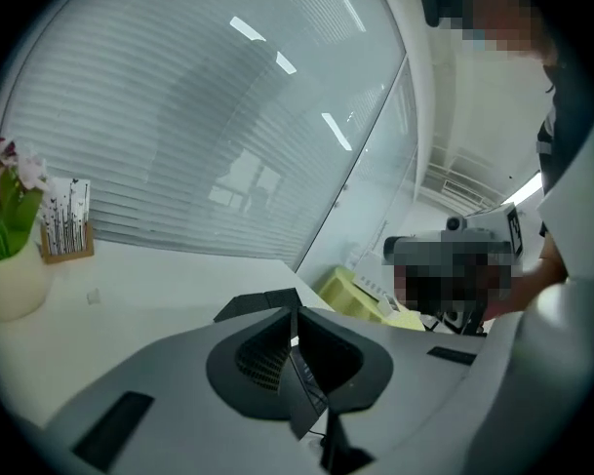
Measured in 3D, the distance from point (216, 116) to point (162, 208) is 24.0 cm.
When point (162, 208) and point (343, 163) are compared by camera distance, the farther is point (343, 163).
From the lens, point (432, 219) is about 267.8 cm away.
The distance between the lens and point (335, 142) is 51.2 cm.
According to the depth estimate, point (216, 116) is 24.6 cm from the camera.
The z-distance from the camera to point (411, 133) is 99.6 cm.
